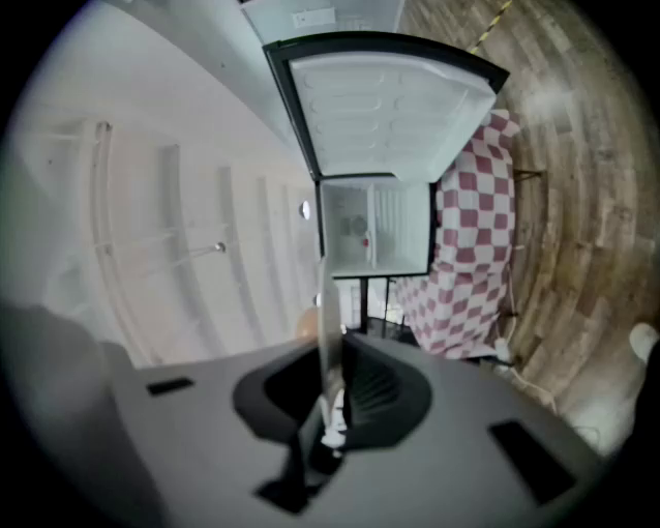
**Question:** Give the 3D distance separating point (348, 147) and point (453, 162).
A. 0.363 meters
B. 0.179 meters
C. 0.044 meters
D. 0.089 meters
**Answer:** A

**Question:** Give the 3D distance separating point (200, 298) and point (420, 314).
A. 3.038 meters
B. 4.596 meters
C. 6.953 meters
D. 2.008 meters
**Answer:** A

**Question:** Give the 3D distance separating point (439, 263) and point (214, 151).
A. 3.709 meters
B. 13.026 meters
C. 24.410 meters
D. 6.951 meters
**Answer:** A

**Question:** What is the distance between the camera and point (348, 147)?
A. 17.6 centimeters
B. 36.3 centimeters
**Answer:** B

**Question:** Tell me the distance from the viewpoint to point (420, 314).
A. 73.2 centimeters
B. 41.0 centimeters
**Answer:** A

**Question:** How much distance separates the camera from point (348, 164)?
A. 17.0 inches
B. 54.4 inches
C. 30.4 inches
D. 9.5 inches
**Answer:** A

